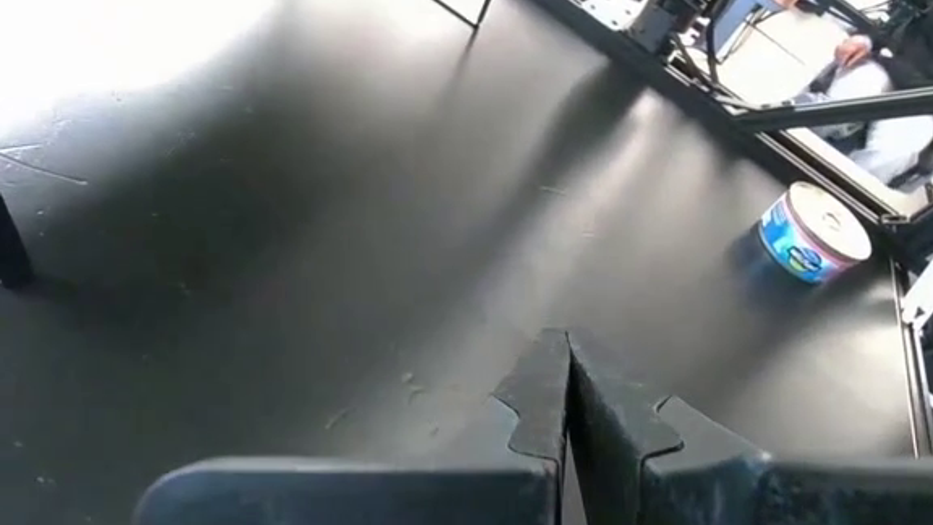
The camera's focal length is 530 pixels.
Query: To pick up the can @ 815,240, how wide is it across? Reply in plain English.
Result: The true width of the can @ 815,240 is 7.9 centimetres.
